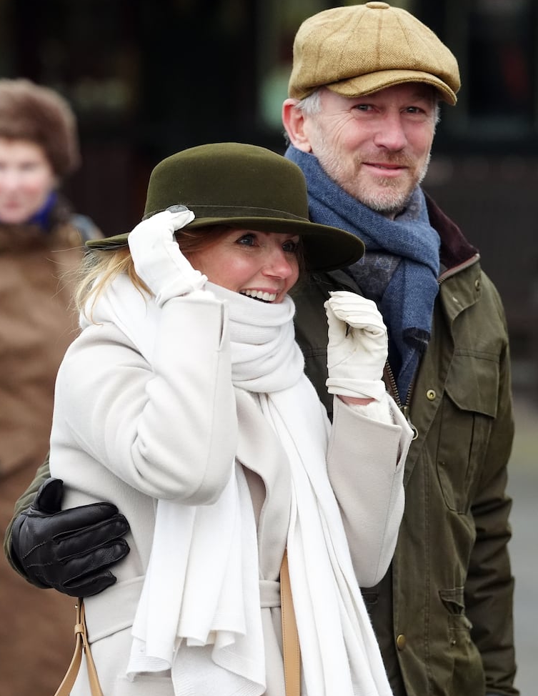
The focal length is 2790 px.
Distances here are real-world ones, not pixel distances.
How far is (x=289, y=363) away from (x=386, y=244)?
2.54ft

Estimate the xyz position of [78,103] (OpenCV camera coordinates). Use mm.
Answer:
(-2002, -2578, 29374)

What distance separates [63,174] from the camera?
10.5 metres

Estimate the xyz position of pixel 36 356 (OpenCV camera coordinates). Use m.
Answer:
(-0.80, 0.03, 9.64)

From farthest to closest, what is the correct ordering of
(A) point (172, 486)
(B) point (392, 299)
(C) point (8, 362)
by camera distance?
(C) point (8, 362) → (B) point (392, 299) → (A) point (172, 486)

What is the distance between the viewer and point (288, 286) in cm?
559

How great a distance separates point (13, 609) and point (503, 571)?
2.89m

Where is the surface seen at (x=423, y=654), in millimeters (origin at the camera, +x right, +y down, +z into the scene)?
(345, 687, 6243)

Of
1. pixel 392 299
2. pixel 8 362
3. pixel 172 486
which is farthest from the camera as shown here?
pixel 8 362

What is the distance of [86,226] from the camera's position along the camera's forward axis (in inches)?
424

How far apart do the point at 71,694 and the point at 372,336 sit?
91 centimetres

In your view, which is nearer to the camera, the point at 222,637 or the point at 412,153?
the point at 222,637

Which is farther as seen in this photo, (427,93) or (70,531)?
(427,93)

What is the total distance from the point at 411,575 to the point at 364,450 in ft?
2.79

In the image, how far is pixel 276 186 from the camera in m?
5.47

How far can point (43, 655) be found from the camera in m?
9.40

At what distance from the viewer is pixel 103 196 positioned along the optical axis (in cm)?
2913

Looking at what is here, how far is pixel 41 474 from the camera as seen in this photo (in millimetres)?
5916

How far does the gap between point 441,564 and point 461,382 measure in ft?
1.41

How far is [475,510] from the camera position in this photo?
6.88 metres

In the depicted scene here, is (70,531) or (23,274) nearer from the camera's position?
(70,531)

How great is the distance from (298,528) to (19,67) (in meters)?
24.3

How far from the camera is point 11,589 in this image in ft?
31.0
